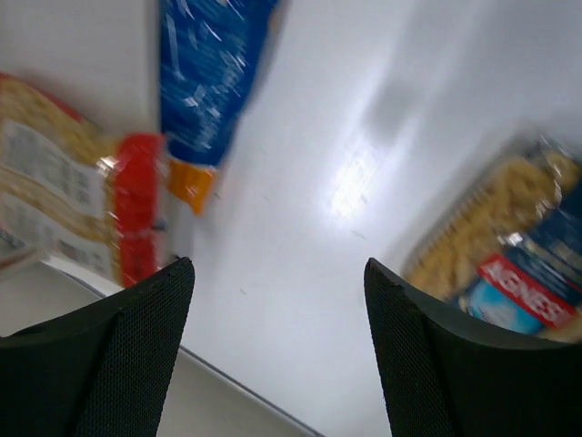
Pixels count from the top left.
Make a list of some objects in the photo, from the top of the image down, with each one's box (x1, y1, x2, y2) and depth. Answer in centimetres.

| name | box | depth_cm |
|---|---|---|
| blue snack bag | [160, 0, 277, 214] | 30.2 |
| clear pasta bag | [0, 73, 163, 287] | 31.0 |
| clear pasta bag | [403, 136, 582, 300] | 24.7 |
| blue snack bag | [454, 182, 582, 340] | 25.0 |

